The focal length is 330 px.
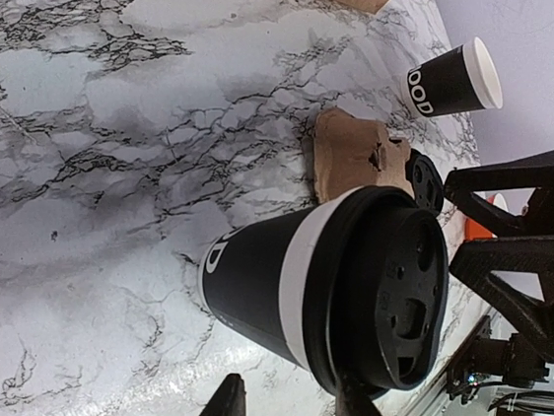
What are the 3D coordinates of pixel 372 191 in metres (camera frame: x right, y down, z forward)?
(0.034, -0.006, 0.115)

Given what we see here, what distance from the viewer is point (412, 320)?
113 mm

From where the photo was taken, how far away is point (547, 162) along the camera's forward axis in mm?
124

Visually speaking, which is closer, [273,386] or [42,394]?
[42,394]

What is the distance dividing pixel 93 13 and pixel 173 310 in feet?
0.62

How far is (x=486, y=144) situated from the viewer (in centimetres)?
59.3

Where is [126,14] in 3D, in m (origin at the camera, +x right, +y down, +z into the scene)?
(-0.098, -0.126, 0.177)

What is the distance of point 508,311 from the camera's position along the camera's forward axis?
11.1 cm

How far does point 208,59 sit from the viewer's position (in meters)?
0.21

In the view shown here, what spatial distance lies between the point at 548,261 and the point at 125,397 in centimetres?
21.5

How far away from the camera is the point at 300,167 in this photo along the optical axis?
0.839 feet

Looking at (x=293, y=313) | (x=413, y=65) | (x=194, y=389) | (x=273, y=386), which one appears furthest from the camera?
(x=413, y=65)

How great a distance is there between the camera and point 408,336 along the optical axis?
110mm

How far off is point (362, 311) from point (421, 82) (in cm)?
34.0

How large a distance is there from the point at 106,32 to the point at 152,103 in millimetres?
57

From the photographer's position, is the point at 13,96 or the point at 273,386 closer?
the point at 13,96

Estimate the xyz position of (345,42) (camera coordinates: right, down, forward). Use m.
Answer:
(0.070, -0.172, 0.314)

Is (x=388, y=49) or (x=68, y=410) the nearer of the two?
(x=68, y=410)

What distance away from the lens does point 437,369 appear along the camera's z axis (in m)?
0.38

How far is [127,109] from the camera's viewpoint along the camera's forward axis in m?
0.18

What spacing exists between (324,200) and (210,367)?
0.480 feet

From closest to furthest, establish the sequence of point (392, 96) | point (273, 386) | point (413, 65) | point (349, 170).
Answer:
point (273, 386), point (349, 170), point (392, 96), point (413, 65)

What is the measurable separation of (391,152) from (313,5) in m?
0.17
